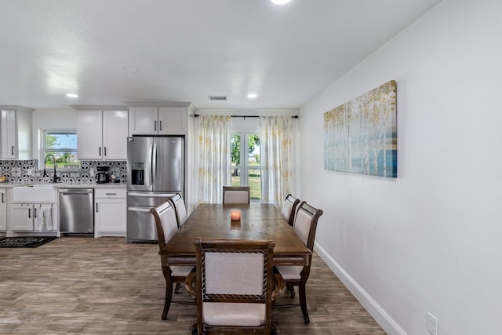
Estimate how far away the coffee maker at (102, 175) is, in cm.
514.1
